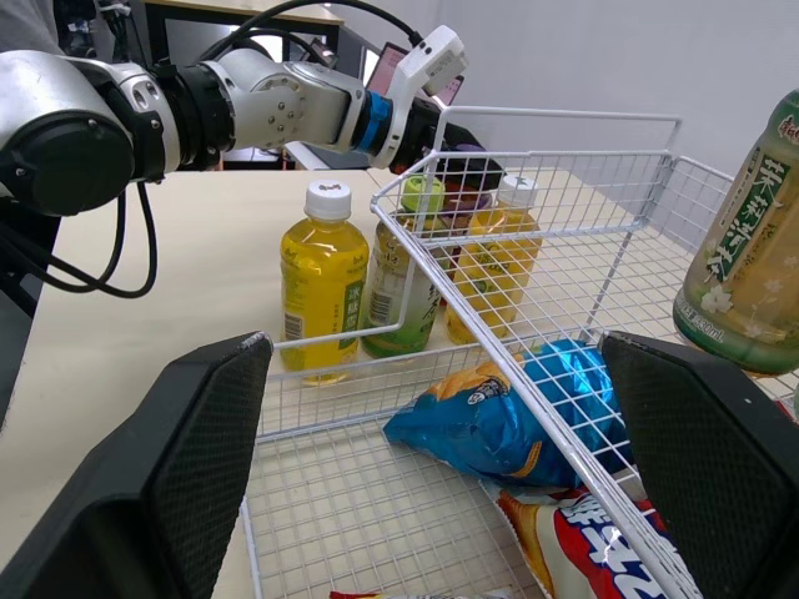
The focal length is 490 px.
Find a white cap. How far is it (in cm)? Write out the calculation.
Position in the image: (328, 199)
Endpoints: (306, 200), (350, 200)
Span in pixels = 350 - 306 = 44 px
True span: about 3.0 cm
Depth = focal length * true span / span in pixels = 490 * 3.0 / 44 = 33.4 cm
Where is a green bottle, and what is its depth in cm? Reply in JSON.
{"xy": [390, 256], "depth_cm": 38.5}
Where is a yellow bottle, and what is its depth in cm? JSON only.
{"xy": [492, 275], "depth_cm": 41.2}
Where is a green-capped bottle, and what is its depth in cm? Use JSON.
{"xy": [737, 305], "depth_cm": 21.3}
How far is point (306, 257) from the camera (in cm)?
34.6
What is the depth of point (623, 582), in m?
0.21
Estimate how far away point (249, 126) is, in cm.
33.8
